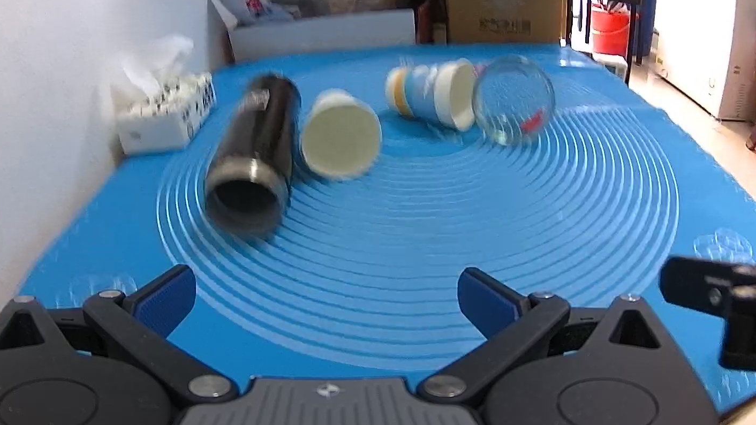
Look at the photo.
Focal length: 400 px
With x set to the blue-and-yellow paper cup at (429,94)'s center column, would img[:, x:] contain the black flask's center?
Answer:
No
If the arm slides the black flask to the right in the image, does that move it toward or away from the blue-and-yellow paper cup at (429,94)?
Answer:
Toward
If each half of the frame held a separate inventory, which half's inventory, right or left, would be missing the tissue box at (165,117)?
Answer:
Right
